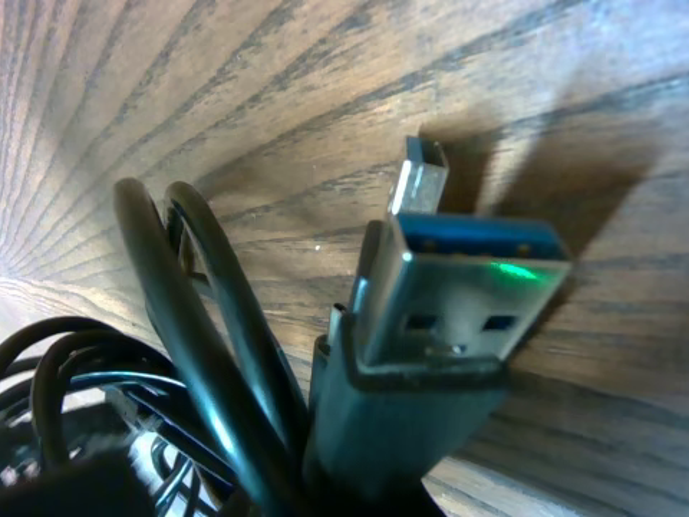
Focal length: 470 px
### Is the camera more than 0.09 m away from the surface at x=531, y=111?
no

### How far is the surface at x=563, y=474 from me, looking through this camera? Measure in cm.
6.8

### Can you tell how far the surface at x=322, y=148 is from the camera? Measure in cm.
6.8

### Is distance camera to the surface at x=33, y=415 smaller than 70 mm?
no

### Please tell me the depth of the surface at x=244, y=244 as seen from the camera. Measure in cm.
9.8

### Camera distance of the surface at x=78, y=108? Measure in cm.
12.2

